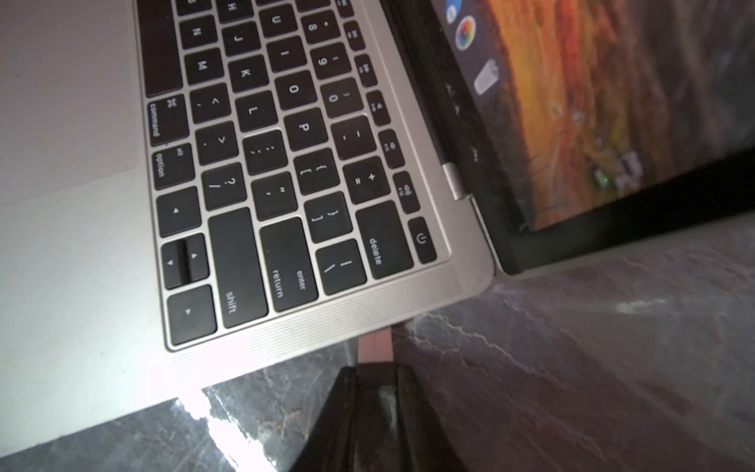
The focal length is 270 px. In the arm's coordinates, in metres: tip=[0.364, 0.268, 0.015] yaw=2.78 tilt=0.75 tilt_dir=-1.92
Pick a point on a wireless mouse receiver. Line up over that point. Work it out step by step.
Wireless mouse receiver: at (375, 346)
Spot straight below the gripper: (374, 381)
Error right in the image ~ 0.000 m
Error up in the image ~ 0.012 m
Image right, in the arm's axes = (cos(yaw), sin(yaw)) = (cos(2.78), sin(2.78)) = (-0.935, 0.354)
Image up, in the arm's axes = (-sin(yaw), cos(yaw)) = (-0.354, -0.935)
Move = error right * image right + error up * image up = 0.000 * (-0.935, 0.354) + 0.012 * (-0.354, -0.935) = (-0.004, -0.011) m
New position = tip + move = (0.364, 0.268) + (-0.004, -0.011) = (0.360, 0.257) m
Distance to move = sqrt((-0.004)**2 + (-0.011)**2) = 0.012 m
Lined up to begin with (within 0.02 m)? 0.012 < 0.02, so yes
